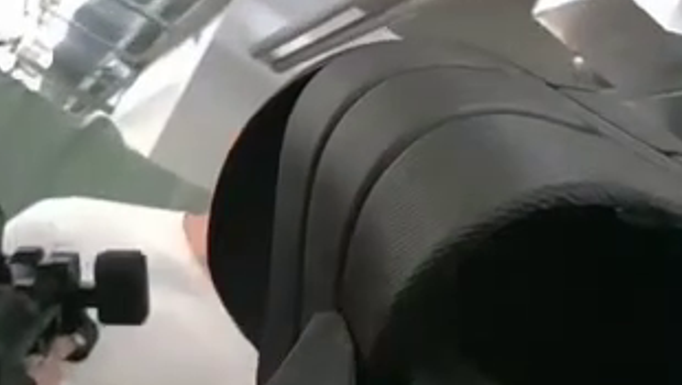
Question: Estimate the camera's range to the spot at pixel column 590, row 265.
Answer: 13.5 centimeters

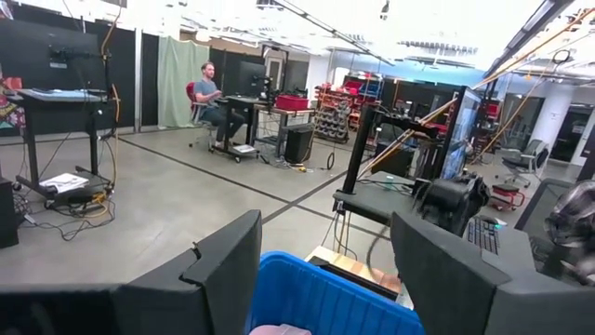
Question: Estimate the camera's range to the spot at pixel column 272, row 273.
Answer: 70.3 centimeters

